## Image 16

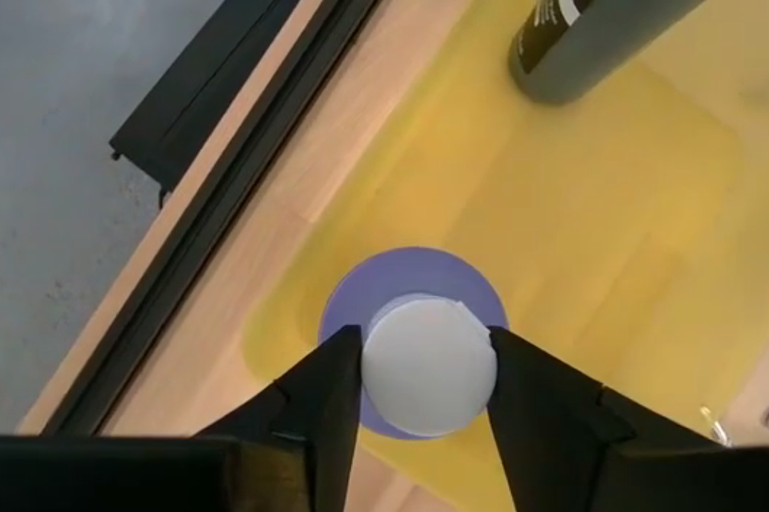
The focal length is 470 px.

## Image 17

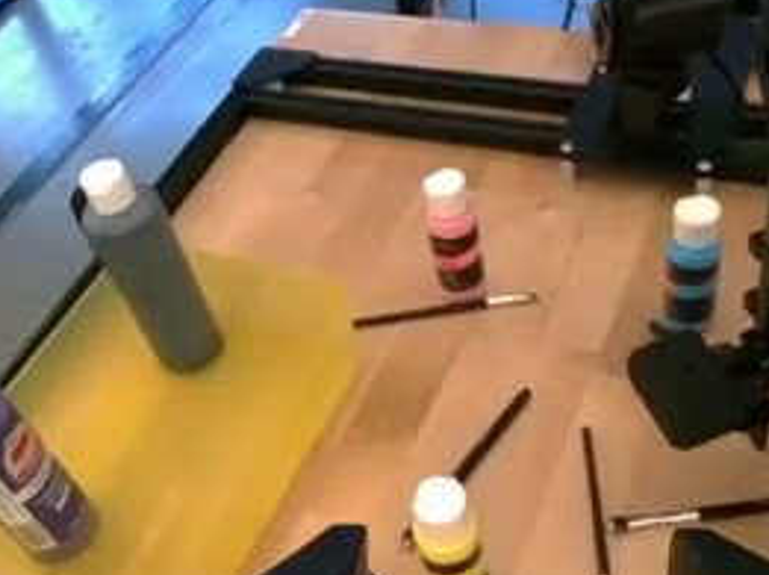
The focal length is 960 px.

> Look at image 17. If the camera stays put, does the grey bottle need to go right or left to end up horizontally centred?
right
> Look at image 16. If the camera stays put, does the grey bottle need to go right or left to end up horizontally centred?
left
